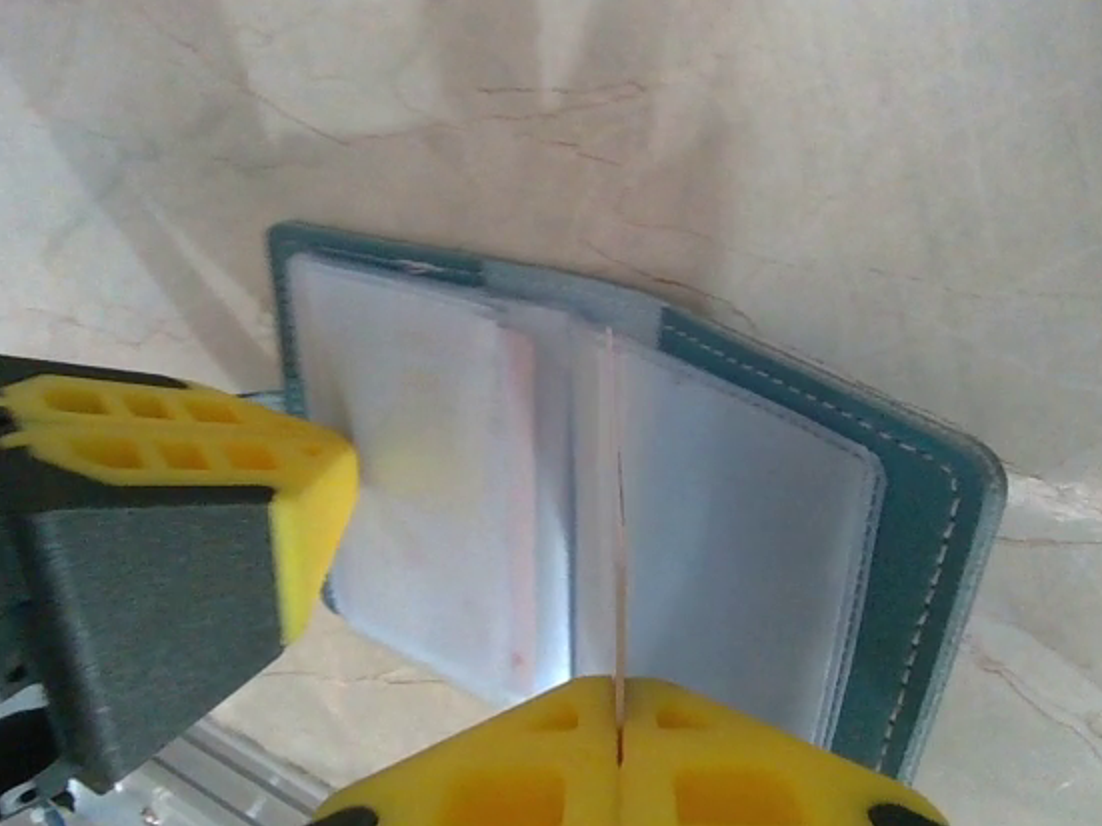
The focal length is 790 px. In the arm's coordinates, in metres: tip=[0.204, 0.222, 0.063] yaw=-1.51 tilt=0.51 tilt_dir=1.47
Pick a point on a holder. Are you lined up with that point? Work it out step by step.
Holder: pixel (933, 543)
Going straight down, the gripper lands at: (756, 537)
Offset right in the image ≈ 0.027 m
Offset up in the image ≈ 0.005 m
Image right, in the arm's axes = (cos(yaw), sin(yaw)) = (cos(-1.51), sin(-1.51)) = (0.061, -0.998)
Image up, in the arm's axes = (-sin(yaw), cos(yaw)) = (0.998, 0.061)
Move = offset right * image right + offset up * image up = 0.027 * (0.061, -0.998) + 0.005 * (0.998, 0.061) = (0.007, -0.027) m
Target = tip + move = (0.204, 0.222) + (0.007, -0.027) = (0.211, 0.195) m
Distance to move = sqrt(0.007^2 + (-0.027)^2) = 0.028 m
Lined up (within 0.02 m)? 0.028 >= 0.02, so no
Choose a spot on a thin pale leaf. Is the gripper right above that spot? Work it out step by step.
Thin pale leaf: pixel (619, 527)
Going straight down, the gripper lands at: (756, 537)
Offset right in the image ≈ -0.026 m
Offset up in the image ≈ -0.004 m
Image right, in the arm's axes = (cos(yaw), sin(yaw)) = (cos(-1.51), sin(-1.51)) = (0.061, -0.998)
Image up, in the arm's axes = (-sin(yaw), cos(yaw)) = (0.998, 0.061)
Move = offset right * image right + offset up * image up = -0.026 * (0.061, -0.998) + (-0.004) * (0.998, 0.061) = (-0.006, 0.026) m
Target = tip + move = (0.204, 0.222) + (-0.006, 0.026) = (0.198, 0.248) m
Distance to move = sqrt((-0.006)^2 + 0.026^2) = 0.027 m
Lined up (within 0.02 m)? 0.027 >= 0.02, so no
